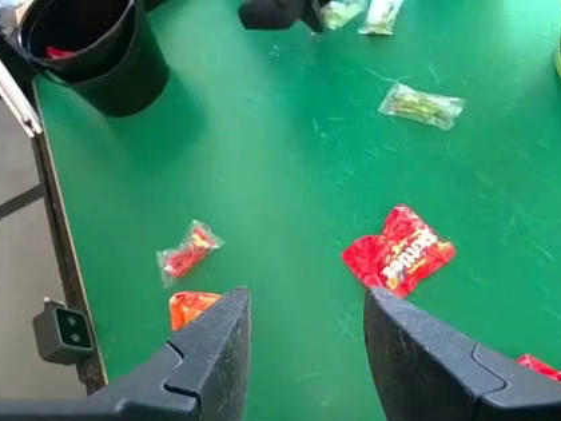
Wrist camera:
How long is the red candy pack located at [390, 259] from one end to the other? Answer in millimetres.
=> Estimated 76mm.
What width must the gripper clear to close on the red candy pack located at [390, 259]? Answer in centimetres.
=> About 5.3cm, judging by the image.
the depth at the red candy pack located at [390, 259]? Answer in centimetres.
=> Around 38.7cm.
